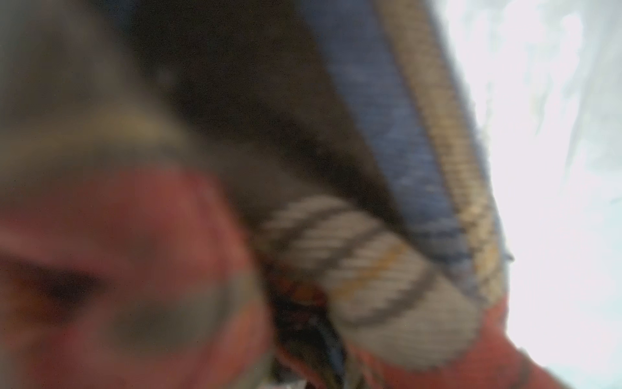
Input: How far back from the lens is pixel [352, 371]?
Options: 8 centimeters | 5 centimeters
Output: 5 centimeters
Input: If I'm looking through this camera, how far away is pixel [370, 358]?
Options: 4 centimeters | 7 centimeters | 2 centimeters | 3 centimeters
Output: 4 centimeters
Input: From pixel [370, 358], how far is pixel [352, 371]? Round it.
Output: 1 centimeter
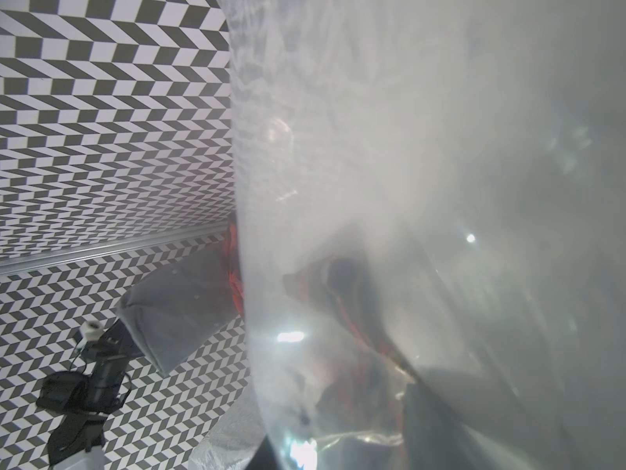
Input: How far back from the lens is pixel [47, 361]?
Options: 48 centimeters | 73 centimeters
Output: 73 centimeters
Input: If I'm looking through this camera, how far away is pixel [40, 352]?
Options: 144 centimeters | 284 centimeters | 73 centimeters
Output: 73 centimeters
Input: From pixel [51, 58], how far is pixel [40, 352]?
Options: 76 centimeters | 341 centimeters | 161 centimeters | 36 centimeters
Output: 76 centimeters
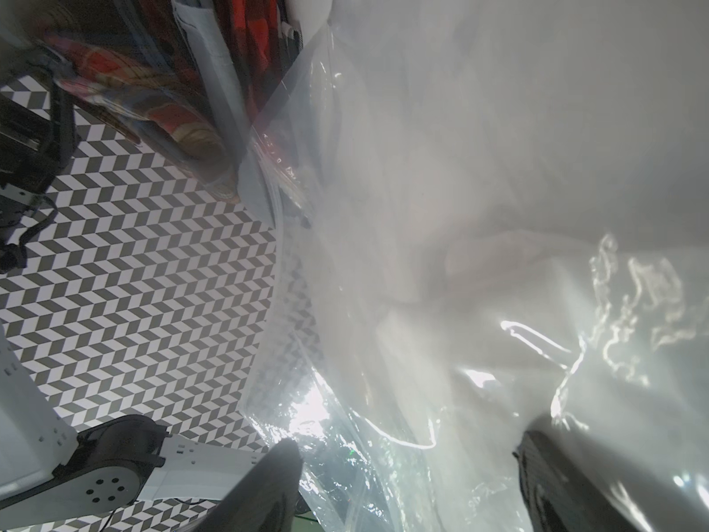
Input: How far back from the lens is pixel [217, 350]?
Options: 21 centimeters | 31 centimeters | 71 centimeters | 47 centimeters
Output: 71 centimeters
Input: If I'm looking through this camera, how far away is pixel [602, 506]?
Options: 43 centimeters | 11 centimeters | 6 centimeters | 22 centimeters
Output: 6 centimeters
Input: From pixel [28, 479], how far is pixel [223, 349]?
Options: 195 centimeters | 424 centimeters | 90 centimeters | 41 centimeters
Output: 41 centimeters
